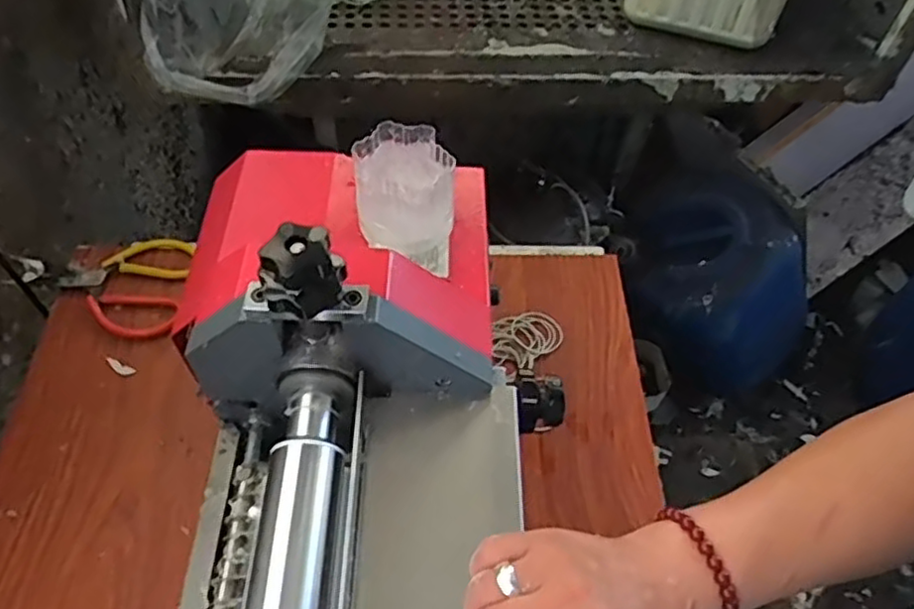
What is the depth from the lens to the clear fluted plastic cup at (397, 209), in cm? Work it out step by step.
Opposite edges: (425, 124), (426, 270)
Actual size parallel to the image plane ~ 11.0 cm
Size in pixels = sqrt((426 - 425)**2 + (270 - 124)**2) = 146 px
Focal length ~ 680 px
Distance from the camera = focal length * actual size / size in pixels = 680 * 11.0 / 146 = 51.2 cm
